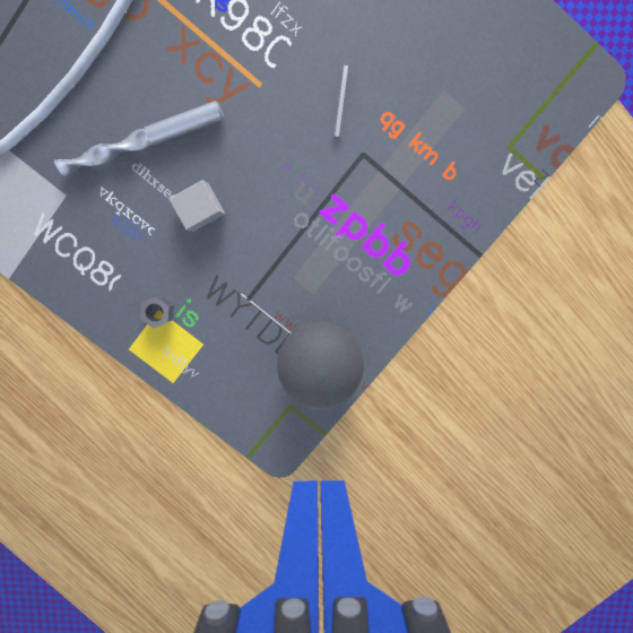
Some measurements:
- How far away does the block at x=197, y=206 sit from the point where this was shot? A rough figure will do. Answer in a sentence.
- It's 26 cm away.
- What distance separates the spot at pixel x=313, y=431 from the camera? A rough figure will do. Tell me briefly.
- 30 cm from the camera.
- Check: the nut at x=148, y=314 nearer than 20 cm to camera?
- no
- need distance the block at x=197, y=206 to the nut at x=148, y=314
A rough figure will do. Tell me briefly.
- approx 8 cm
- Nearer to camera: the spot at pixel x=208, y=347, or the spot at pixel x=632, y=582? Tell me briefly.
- Looks like the spot at pixel x=208, y=347.
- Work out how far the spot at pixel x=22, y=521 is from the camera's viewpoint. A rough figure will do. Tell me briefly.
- Approximately 31 cm.
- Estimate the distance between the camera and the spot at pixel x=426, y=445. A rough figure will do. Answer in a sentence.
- I'd say 30 cm.
